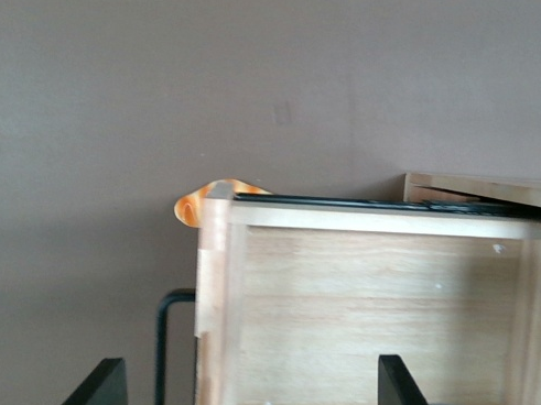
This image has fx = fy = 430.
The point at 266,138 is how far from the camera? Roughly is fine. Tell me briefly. Approximately 0.58 m.
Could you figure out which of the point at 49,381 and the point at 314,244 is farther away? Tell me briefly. The point at 49,381, I'd say.
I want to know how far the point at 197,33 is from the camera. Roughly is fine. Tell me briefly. Maybe 0.55 m.
